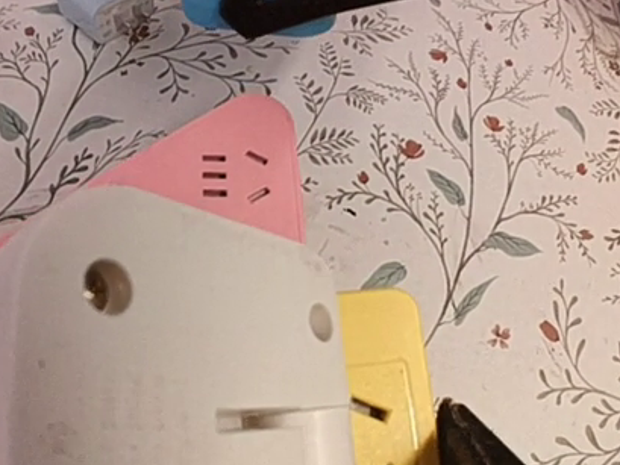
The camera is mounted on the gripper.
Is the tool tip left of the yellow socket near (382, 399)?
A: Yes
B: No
A
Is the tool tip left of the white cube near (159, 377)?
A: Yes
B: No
B
